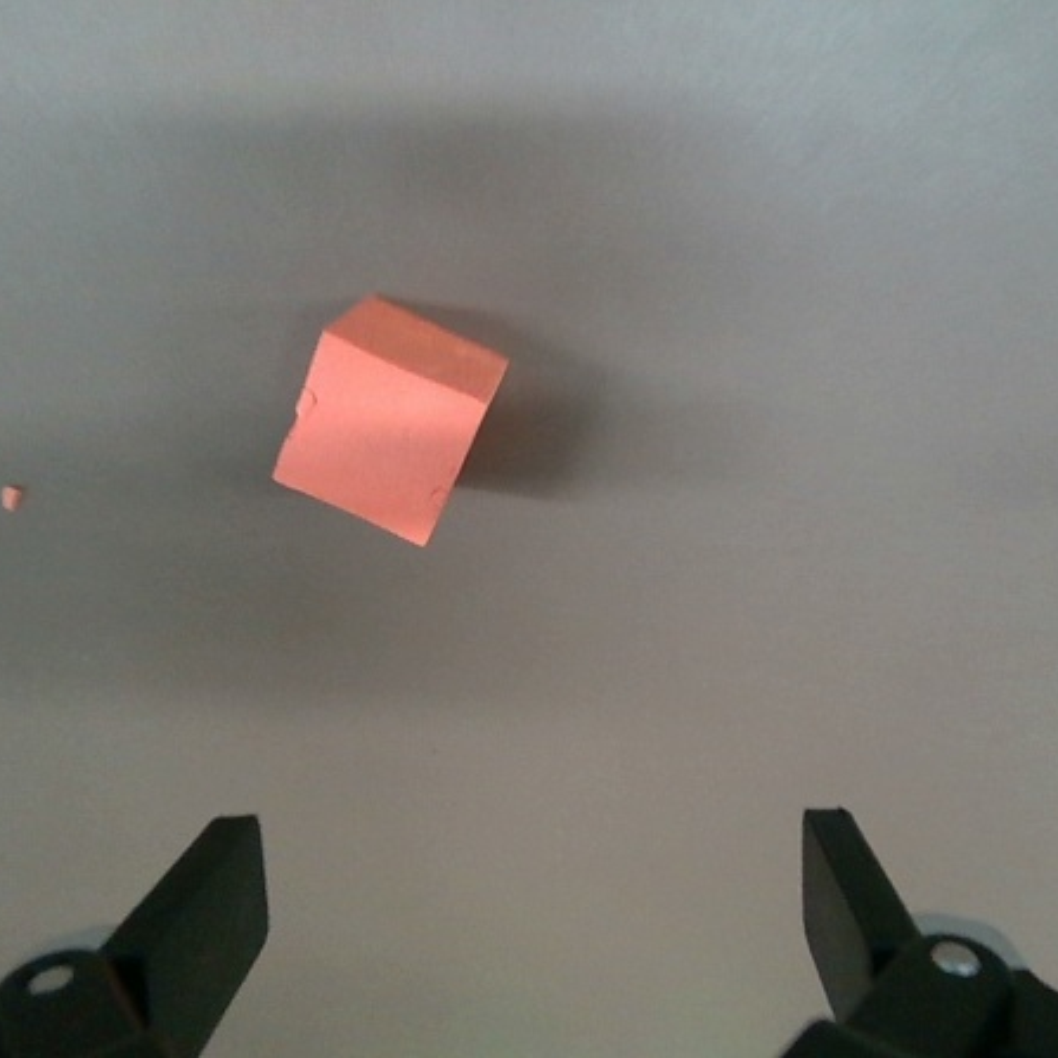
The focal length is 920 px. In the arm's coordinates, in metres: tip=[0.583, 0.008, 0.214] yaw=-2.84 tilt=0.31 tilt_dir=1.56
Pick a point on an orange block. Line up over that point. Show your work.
Orange block: pixel (396, 394)
Where the gripper would land: (615, 419)
Error right in the image ≈ -0.071 m
Error up in the image ≈ 0.028 m
Image right, in the arm's axes = (cos(yaw), sin(yaw)) = (cos(-2.84), sin(-2.84)) = (-0.955, -0.297)
Image up, in the arm's axes = (-sin(yaw), cos(yaw)) = (0.297, -0.955)
Move = error right × image right + error up × image up = -0.071 × (-0.955, -0.297) + 0.028 × (0.297, -0.955) = (0.076, -0.006) m
Goal = tip + move = (0.583, 0.008) + (0.076, -0.006) = (0.659, 0.002) m
Distance to move = √(0.076² + (-0.006)²) = 0.076 m
Lined up to begin with (within 0.02 m)? 0.076 ≥ 0.02, so no
